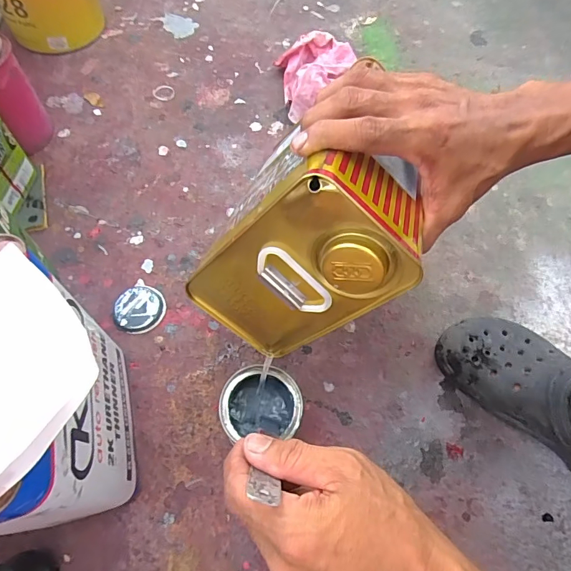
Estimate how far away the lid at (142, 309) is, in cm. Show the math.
Opposite edges: (113, 309), (166, 309)
Physical size ≈ 6.6 cm
Apparent size = 166 - 113 = 53 px
Focal length ≈ 420 px
Distance = focal length * physical size / apparent size = 420 * 6.6 / 53 = 52.3 cm
